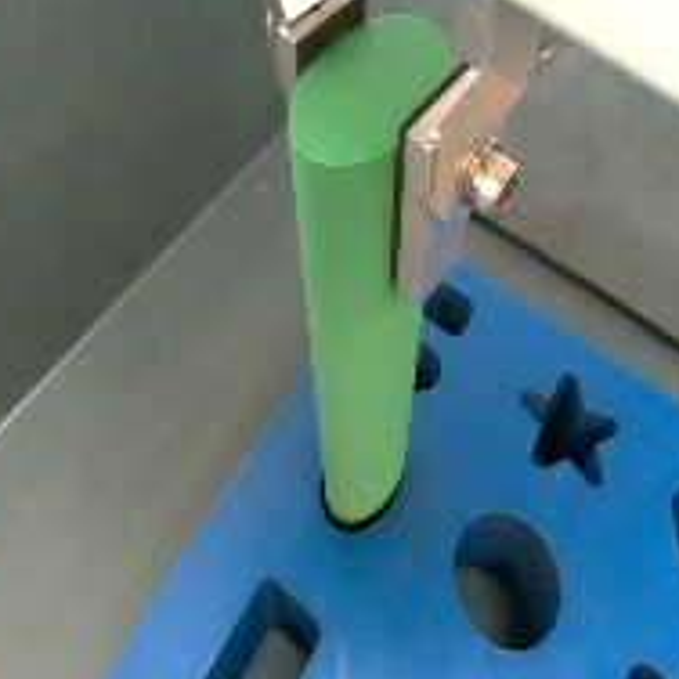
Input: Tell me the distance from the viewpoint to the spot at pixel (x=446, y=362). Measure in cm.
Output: Maybe 27.2 centimetres.
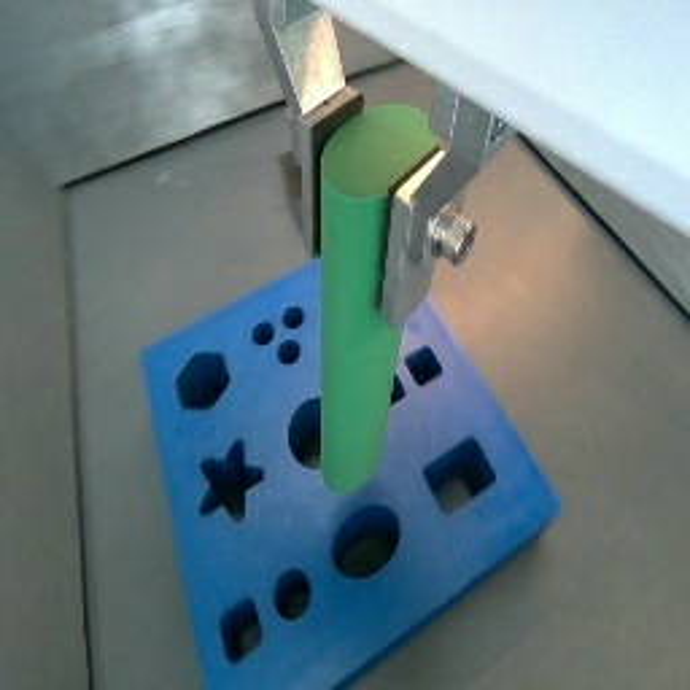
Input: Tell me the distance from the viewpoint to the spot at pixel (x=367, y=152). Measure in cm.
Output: Maybe 12.9 centimetres.
